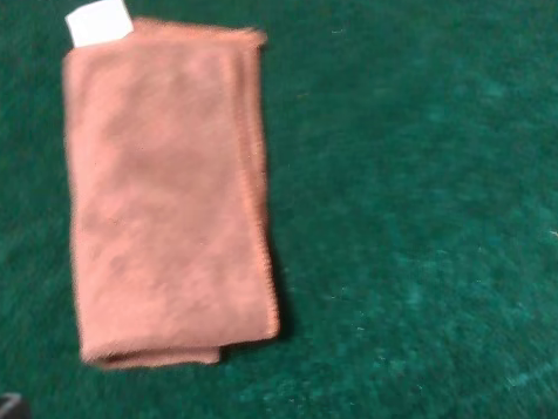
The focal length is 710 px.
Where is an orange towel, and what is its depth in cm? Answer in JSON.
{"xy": [165, 194], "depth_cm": 35.4}
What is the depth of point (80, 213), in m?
0.356
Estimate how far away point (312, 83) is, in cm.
39.1
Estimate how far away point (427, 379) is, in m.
0.375
